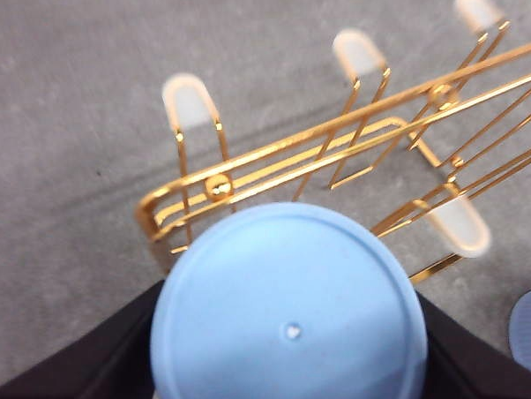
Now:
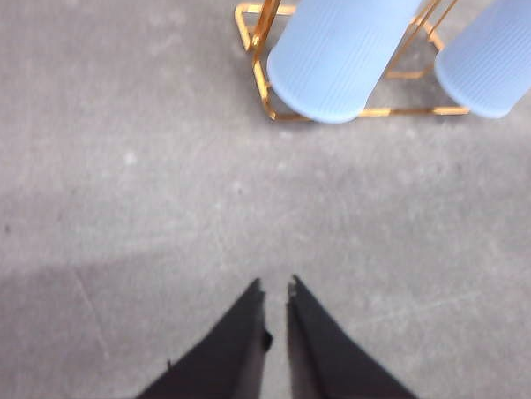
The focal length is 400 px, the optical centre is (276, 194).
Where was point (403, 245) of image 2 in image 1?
out of view
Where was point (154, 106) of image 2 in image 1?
out of view
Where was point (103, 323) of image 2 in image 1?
out of view
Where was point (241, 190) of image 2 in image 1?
out of view
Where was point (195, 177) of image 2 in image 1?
out of view
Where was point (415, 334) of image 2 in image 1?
out of view
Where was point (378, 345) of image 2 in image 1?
out of view
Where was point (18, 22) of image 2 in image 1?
out of view
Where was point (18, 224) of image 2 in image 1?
out of view
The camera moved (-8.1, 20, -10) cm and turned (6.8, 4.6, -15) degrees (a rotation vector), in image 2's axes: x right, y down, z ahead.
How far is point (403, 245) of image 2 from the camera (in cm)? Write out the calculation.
Same point in image 1: out of view, so can't triangulate
Depth ≈ 32.0 cm
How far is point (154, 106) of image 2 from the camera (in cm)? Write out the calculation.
Same point in image 1: out of view, so can't triangulate
Depth ≈ 31.1 cm
